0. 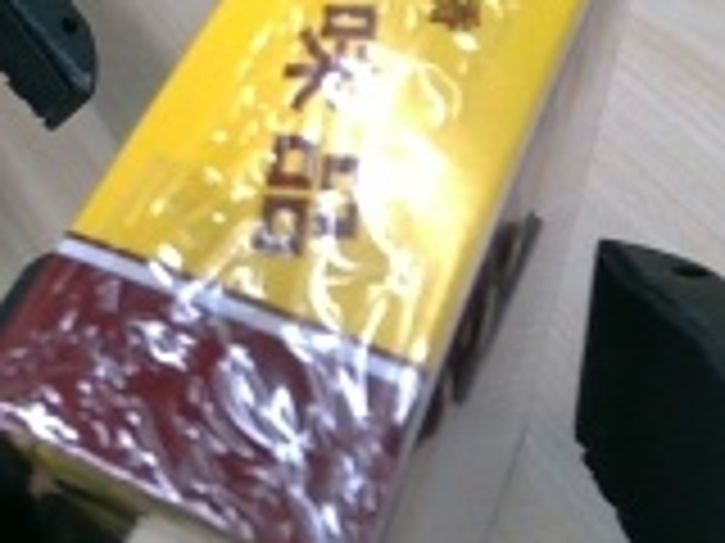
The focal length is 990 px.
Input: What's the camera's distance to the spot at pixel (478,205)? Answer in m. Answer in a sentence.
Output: I'd say 0.086 meters.
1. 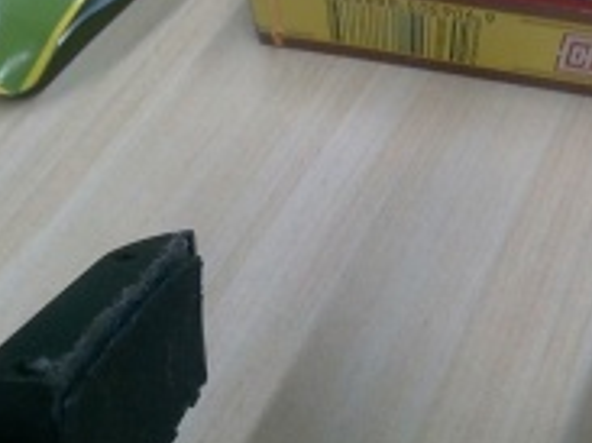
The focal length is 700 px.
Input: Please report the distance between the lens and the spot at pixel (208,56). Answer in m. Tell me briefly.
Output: Roughly 0.162 meters from the viewpoint.
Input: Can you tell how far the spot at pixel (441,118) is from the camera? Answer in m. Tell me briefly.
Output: Approximately 0.146 meters.
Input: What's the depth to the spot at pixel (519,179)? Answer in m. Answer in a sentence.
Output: I'd say 0.136 meters.
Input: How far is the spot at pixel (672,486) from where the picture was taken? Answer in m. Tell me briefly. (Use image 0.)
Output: Maybe 0.089 meters.
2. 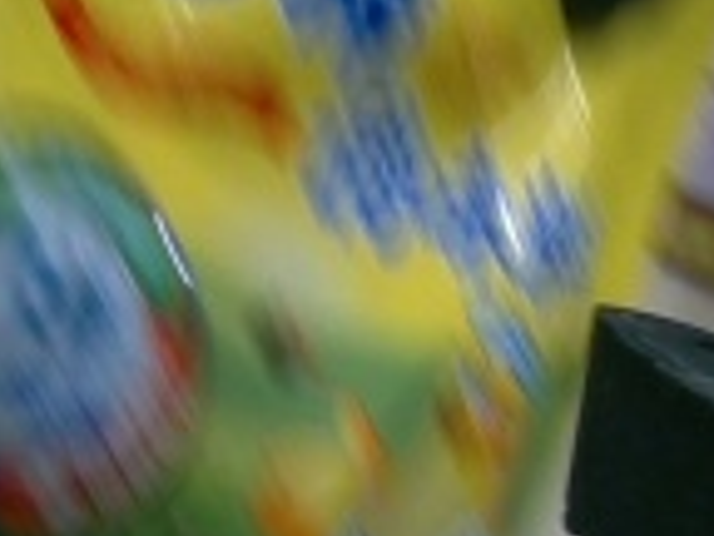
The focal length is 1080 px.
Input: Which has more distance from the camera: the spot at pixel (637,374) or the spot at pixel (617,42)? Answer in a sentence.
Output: The spot at pixel (617,42) is further away.
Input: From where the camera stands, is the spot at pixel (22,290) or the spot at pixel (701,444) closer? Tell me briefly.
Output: Closer: the spot at pixel (701,444)
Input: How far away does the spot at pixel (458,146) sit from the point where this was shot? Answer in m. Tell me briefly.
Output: Close to 0.165 meters.
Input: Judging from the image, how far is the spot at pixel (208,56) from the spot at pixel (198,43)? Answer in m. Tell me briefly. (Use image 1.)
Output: 0.005 meters
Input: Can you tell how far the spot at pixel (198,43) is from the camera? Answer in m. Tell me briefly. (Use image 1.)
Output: About 0.165 meters.
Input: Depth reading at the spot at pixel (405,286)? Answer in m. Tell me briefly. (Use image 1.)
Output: Depth: 0.130 meters.
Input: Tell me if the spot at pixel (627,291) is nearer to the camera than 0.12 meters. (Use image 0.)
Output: yes
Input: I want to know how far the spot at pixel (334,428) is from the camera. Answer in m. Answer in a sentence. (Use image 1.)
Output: It's about 0.119 meters away.
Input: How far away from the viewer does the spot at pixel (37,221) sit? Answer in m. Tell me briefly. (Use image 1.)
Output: Estimated at 0.148 meters.
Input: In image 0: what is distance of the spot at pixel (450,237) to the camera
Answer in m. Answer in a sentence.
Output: That's 0.084 meters.
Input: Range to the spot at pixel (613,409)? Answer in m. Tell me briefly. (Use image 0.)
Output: Maybe 0.098 meters.
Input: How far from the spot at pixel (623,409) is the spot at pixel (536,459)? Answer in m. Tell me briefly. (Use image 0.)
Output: About 0.079 meters, straight-line.
